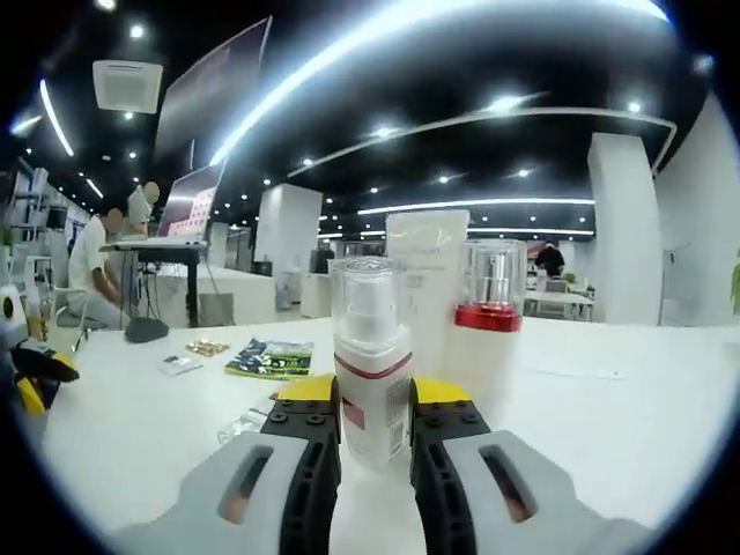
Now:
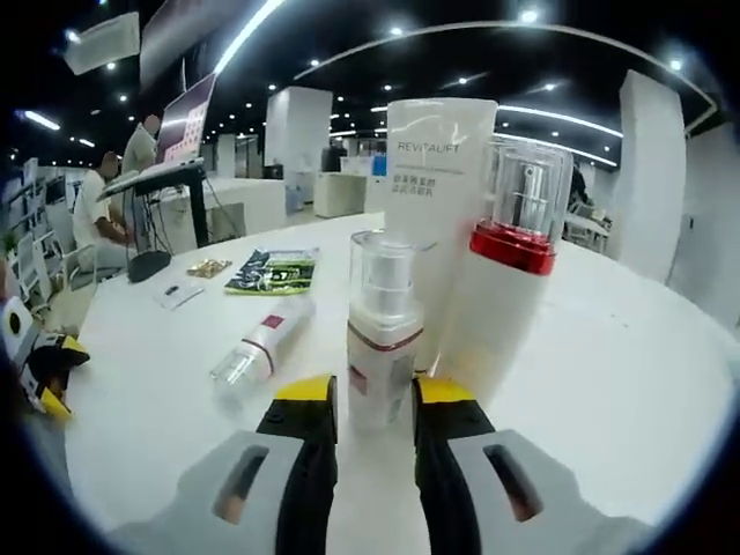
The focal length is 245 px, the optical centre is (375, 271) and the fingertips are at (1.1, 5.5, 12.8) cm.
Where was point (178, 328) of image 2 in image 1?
[177, 396]
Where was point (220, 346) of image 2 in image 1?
[220, 417]
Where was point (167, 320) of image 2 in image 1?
[165, 386]
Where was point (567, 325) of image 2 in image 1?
[554, 388]
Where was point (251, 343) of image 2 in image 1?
[256, 412]
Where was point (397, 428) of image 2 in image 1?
[396, 467]
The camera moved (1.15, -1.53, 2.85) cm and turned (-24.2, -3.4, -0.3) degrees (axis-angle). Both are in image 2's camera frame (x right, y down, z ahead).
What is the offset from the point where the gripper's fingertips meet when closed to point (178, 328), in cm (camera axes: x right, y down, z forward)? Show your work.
In image 1: (177, 396)
Lens distortion: too large to triangulate
Depth by eye ≈ 19.4 cm
Right of the camera ≈ -21.0 cm
Down from the camera ≈ 6.2 cm
From the fingertips = (right, down, depth) − fingertips = (-21.0, 6.2, 19.4) − (1.1, 5.5, 12.8) = (-22.1, 0.7, 6.6) cm
Between the fingers? no
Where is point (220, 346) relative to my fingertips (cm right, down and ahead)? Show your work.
In image 1: (220, 417)
Lens distortion: too large to triangulate
Depth by eye ≈ 18.6 cm
Right of the camera ≈ -14.3 cm
Down from the camera ≈ 6.9 cm
From the fingertips = (right, down, depth) − fingertips = (-14.3, 6.9, 18.6) − (1.1, 5.5, 12.8) = (-15.4, 1.4, 5.8) cm
Between the fingers? no
